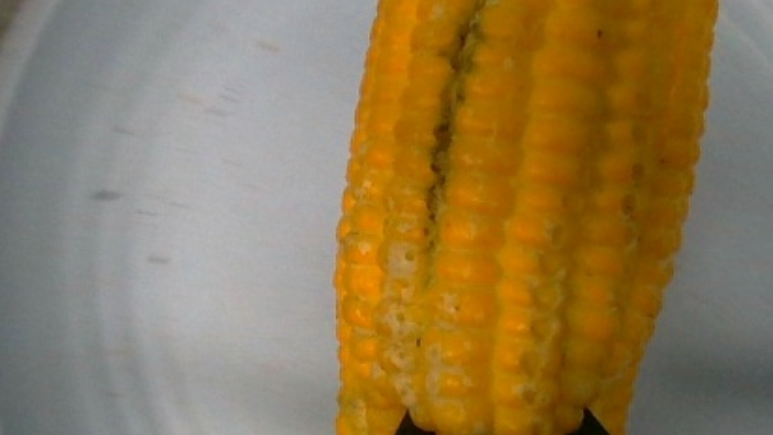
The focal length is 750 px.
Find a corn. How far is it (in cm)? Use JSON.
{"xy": [533, 85], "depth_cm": 8.5}
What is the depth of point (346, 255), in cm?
9.6
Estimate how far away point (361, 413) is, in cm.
9.5
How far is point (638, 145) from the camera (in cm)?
8.8
